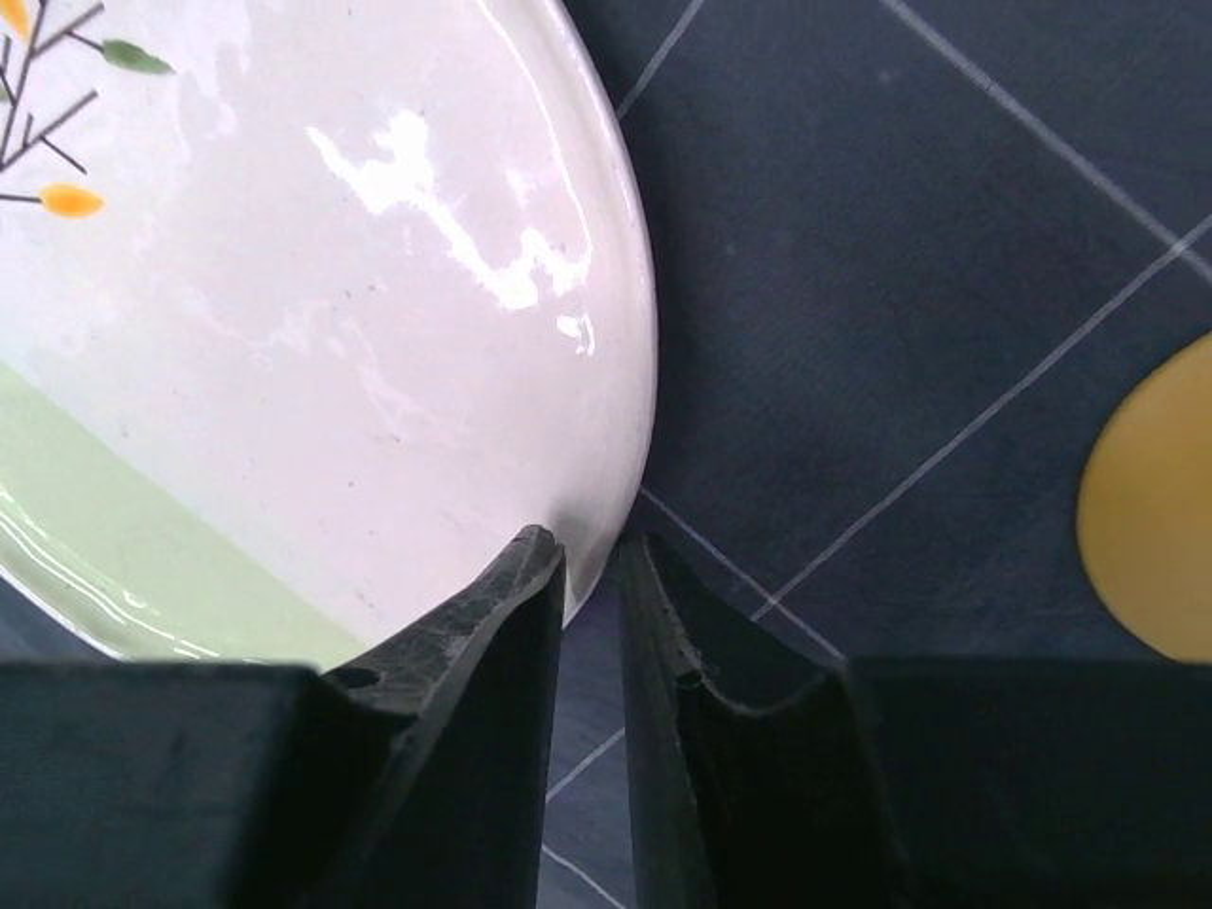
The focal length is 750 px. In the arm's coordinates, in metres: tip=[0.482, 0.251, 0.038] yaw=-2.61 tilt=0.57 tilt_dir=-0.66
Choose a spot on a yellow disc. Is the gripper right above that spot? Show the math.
Yellow disc: at (1156, 502)
Spot straight below the gripper: (593, 535)
Error right in the image ≈ 0.103 m
Error up in the image ≈ 0.014 m
Image right, in the arm's axes = (cos(yaw), sin(yaw)) = (cos(-2.61), sin(-2.61)) = (-0.862, -0.507)
Image up, in the arm's axes = (-sin(yaw), cos(yaw)) = (0.507, -0.862)
Move = error right × image right + error up × image up = 0.103 × (-0.862, -0.507) + 0.014 × (0.507, -0.862) = (-0.082, -0.064) m
Goal = tip + move = (0.482, 0.251) + (-0.082, -0.064) = (0.400, 0.187) m
Length of the move = √((-0.082)² + (-0.064)²) = 0.104 m
Lined up (within 0.02 m)? 0.104 ≥ 0.02, so no
